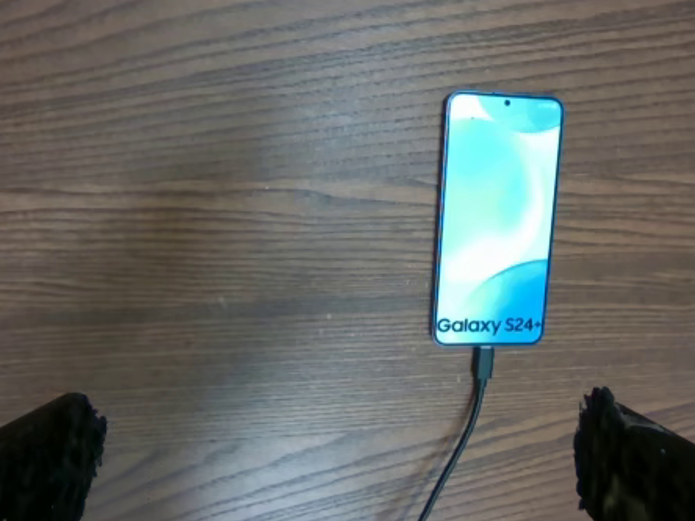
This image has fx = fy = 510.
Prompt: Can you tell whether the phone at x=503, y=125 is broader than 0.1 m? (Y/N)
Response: N

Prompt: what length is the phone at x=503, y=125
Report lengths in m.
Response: I'd say 0.156 m.

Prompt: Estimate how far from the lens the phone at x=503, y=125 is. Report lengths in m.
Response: I'd say 0.308 m.

